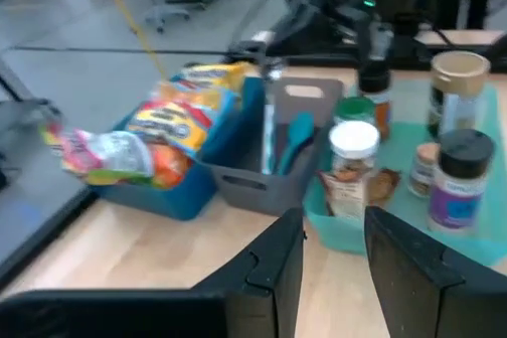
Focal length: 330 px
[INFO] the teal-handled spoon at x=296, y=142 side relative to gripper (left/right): Left.
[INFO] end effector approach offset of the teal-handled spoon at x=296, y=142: 35.4 centimeters.
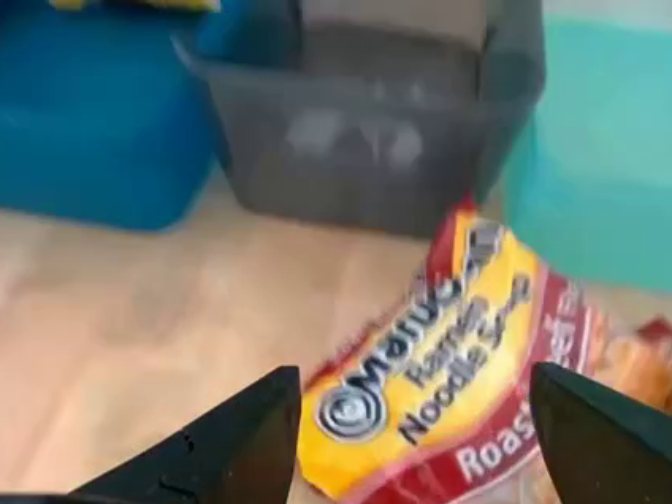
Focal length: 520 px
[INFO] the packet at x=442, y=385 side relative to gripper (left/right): Right.
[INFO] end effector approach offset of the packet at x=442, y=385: 4.2 centimeters.
